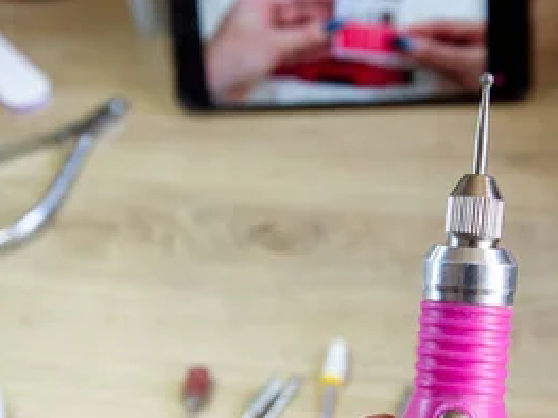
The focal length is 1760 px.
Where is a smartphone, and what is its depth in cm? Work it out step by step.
Position in the image: (349, 20)
Edges: (170, 28), (527, 7)
Span in the image = √((527 - 170)² + (28 - 7)²) = 358 px
Actual span ≈ 14.5 cm
Distance = focal length × actual span / span in the image = 1760 × 14.5 / 358 = 71.3 cm
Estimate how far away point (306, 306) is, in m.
0.66
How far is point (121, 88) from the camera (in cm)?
75.1
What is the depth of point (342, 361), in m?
0.64
